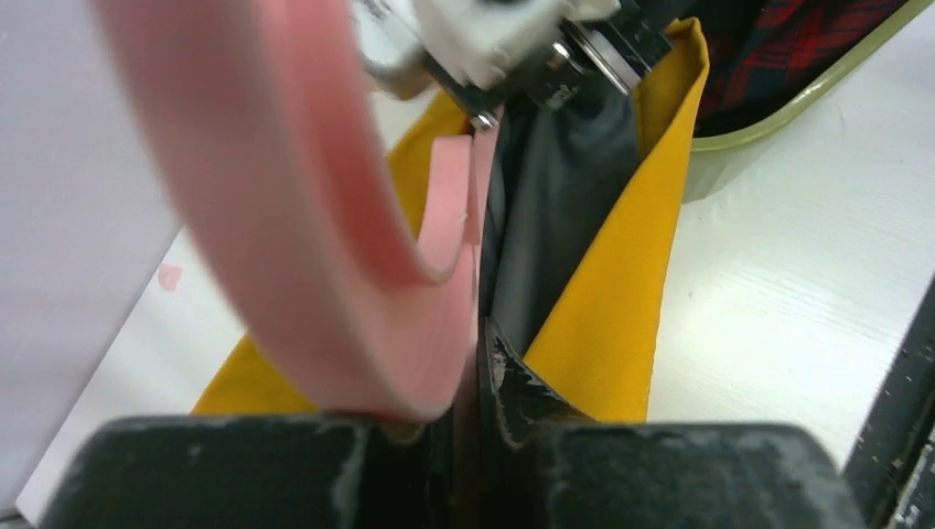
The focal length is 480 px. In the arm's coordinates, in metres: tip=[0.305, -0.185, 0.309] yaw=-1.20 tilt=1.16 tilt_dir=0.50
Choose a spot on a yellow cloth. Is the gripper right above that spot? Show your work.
Yellow cloth: at (592, 349)
Where the gripper would land: (569, 369)
Gap right in the picture ≈ 0.037 m
Gap up in the picture ≈ -0.008 m (measured parallel to the ground, though from here the point appears above the landing spot)
Picture right, in the arm's axes = (cos(yaw), sin(yaw)) = (cos(-1.20), sin(-1.20)) = (0.362, -0.932)
Picture up, in the arm's axes = (-sin(yaw), cos(yaw)) = (0.932, 0.362)
Move = gap right * picture right + gap up * picture up = 0.037 * (0.362, -0.932) + (-0.008) * (0.932, 0.362) = (0.006, -0.037) m
Goal = tip + move = (0.305, -0.185) + (0.006, -0.037) = (0.311, -0.222) m
Length of the move = sqrt(0.006^2 + (-0.037)^2) = 0.037 m
Lined up (within 0.02 m)? 0.037 >= 0.02, so no
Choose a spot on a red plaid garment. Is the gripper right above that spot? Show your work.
Red plaid garment: at (767, 63)
Where the gripper would land: (569, 369)
Gap right in the picture ≈ 0.142 m
Gap up in the picture ≈ 0.164 m
Picture right, in the arm's axes = (cos(yaw), sin(yaw)) = (cos(-1.20), sin(-1.20)) = (0.362, -0.932)
Picture up, in the arm's axes = (-sin(yaw), cos(yaw)) = (0.932, 0.362)
Move = gap right * picture right + gap up * picture up = 0.142 * (0.362, -0.932) + 0.164 * (0.932, 0.362) = (0.204, -0.073) m
Goal = tip + move = (0.305, -0.185) + (0.204, -0.073) = (0.509, -0.258) m
Length of the move = sqrt(0.204^2 + (-0.073)^2) = 0.217 m
Lined up (within 0.02 m)? 0.217 >= 0.02, so no
